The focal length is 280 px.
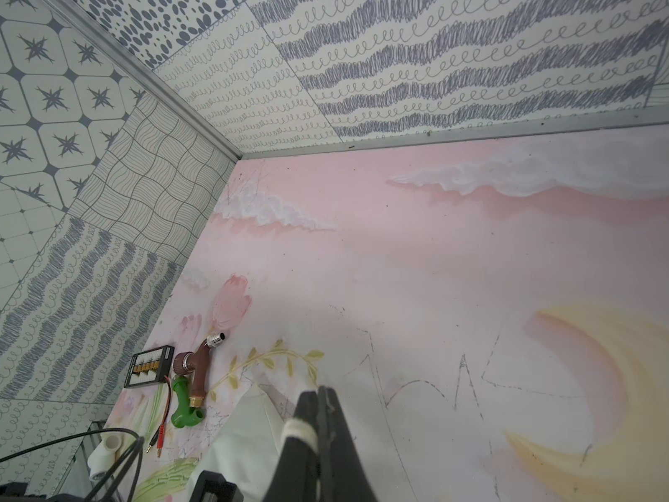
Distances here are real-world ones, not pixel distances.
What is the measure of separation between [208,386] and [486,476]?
0.424 m

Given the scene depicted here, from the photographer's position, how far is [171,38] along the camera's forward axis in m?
0.488

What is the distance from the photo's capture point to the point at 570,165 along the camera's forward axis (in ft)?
1.077

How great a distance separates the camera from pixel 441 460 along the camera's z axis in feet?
0.931

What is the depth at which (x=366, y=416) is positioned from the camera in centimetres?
33.4

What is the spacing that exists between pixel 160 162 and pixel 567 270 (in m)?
0.802

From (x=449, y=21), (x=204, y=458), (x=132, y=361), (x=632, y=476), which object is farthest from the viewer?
(x=132, y=361)

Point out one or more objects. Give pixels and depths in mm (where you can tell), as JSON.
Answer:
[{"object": "green fitting", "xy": [181, 408], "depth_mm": 467}, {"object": "brown tap", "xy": [199, 369], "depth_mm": 487}, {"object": "cord", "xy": [302, 428]}]

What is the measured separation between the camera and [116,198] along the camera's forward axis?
0.612 metres

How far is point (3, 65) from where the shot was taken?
0.451 meters

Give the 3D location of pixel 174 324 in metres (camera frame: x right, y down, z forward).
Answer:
(-0.370, 0.157, 0.621)

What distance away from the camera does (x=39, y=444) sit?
563 millimetres

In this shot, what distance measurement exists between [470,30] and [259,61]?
0.323 m

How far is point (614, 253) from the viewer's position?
28.0 cm

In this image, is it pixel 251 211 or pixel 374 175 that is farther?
pixel 251 211

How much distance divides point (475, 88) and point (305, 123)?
0.316 m

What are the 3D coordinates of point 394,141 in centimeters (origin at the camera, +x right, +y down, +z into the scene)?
(10.4, -18.2, 50.3)

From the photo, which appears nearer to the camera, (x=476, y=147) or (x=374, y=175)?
(x=476, y=147)
